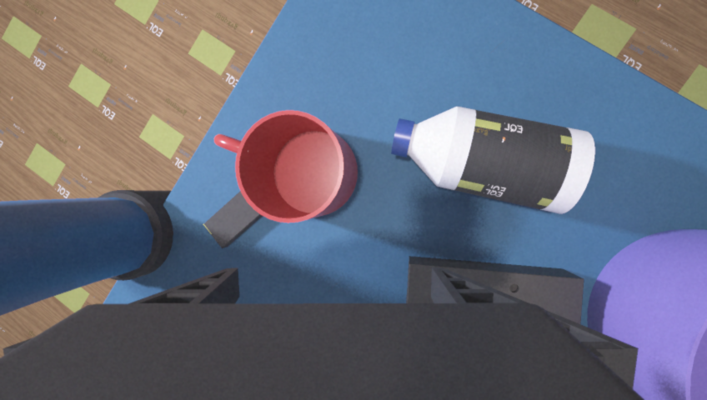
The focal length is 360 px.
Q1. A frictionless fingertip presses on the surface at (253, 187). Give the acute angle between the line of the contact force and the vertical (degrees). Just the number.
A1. 90

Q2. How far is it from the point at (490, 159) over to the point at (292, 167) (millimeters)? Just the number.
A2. 178

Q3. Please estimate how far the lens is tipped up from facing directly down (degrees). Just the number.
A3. 8

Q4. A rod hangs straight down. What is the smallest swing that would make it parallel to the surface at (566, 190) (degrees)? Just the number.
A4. 59

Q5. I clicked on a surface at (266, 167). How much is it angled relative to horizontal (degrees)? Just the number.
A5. 90

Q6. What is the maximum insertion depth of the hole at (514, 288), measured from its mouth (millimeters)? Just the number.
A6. 5

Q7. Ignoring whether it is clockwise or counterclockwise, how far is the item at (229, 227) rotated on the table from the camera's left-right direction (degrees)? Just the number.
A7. 40

